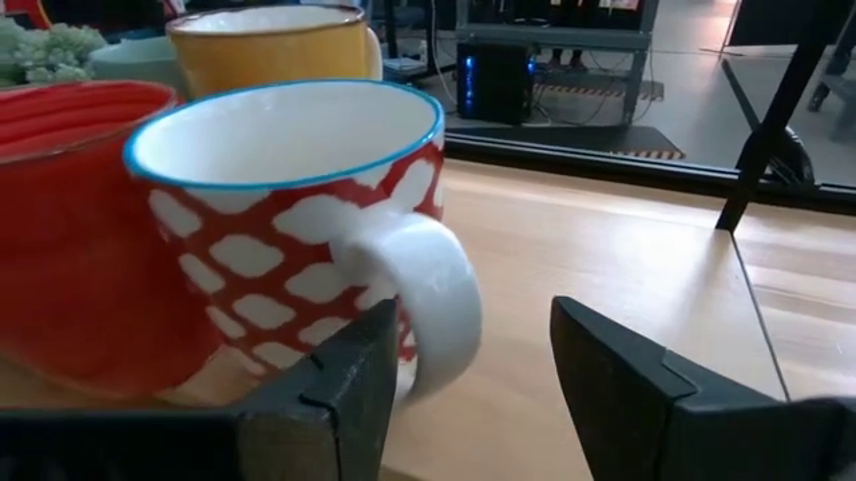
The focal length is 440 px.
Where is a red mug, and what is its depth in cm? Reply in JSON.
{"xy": [104, 322], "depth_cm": 13.9}
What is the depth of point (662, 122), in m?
3.133
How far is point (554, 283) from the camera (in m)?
0.227
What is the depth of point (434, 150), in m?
0.113
